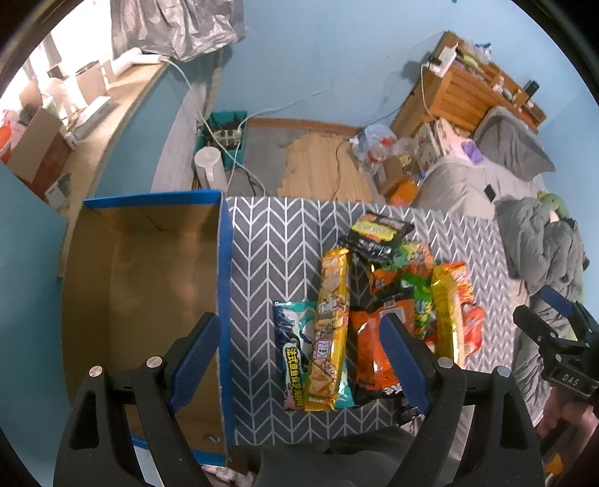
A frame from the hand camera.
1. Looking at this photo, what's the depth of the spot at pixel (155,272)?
300 millimeters.
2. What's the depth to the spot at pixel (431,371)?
66 millimeters.
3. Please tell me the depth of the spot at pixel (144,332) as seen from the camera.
269 millimeters.
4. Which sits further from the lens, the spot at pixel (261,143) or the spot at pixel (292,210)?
The spot at pixel (261,143).
